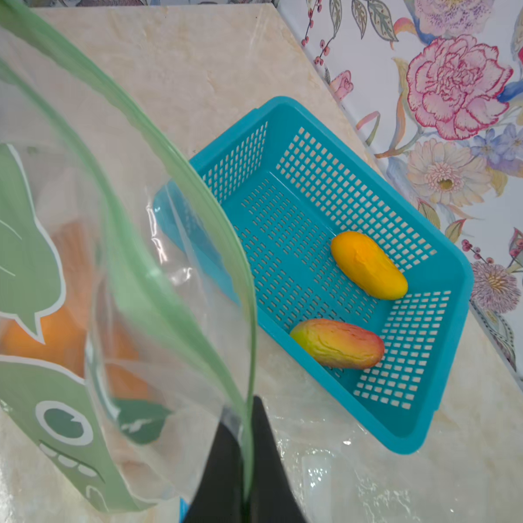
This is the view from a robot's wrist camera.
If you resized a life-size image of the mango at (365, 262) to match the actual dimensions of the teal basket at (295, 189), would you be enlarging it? yes
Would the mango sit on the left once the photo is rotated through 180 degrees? yes
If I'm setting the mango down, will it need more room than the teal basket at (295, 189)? no
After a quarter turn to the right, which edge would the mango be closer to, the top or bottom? bottom
